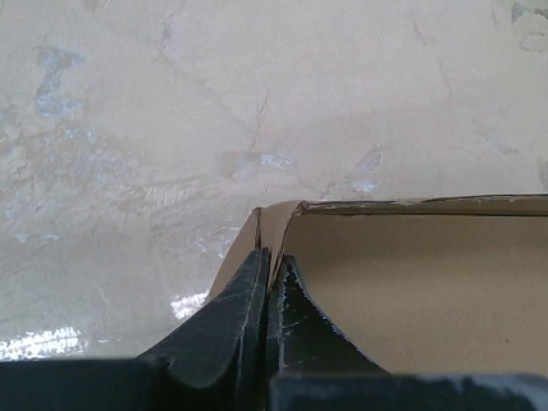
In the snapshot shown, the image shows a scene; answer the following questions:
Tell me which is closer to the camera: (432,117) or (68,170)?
(68,170)

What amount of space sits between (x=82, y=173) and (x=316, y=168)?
166 millimetres

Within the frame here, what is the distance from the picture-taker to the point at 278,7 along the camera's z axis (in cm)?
41.8

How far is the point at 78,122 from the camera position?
353 millimetres

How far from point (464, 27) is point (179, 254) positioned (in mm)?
333

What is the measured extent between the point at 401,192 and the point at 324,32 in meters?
0.152

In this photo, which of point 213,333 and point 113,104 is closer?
point 213,333

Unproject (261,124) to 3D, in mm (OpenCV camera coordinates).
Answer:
(-9, -62, 380)

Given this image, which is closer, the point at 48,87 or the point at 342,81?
the point at 48,87

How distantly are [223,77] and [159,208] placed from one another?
116 millimetres

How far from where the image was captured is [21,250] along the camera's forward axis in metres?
0.321

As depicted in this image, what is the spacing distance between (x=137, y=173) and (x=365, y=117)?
0.183m

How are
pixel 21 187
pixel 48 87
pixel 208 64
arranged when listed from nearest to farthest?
pixel 21 187 < pixel 48 87 < pixel 208 64

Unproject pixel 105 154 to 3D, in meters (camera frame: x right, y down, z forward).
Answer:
(-0.116, -0.036, 0.350)

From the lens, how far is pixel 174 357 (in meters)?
0.076

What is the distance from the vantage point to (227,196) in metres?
0.357

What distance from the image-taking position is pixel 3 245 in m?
0.320

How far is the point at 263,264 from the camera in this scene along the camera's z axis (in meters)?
0.134

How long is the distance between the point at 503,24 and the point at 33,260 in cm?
45.0

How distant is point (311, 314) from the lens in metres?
0.098

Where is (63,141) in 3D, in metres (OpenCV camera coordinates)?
(-0.144, -0.044, 0.347)

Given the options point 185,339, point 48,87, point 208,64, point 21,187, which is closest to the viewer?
point 185,339

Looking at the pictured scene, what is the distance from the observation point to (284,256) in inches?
5.61
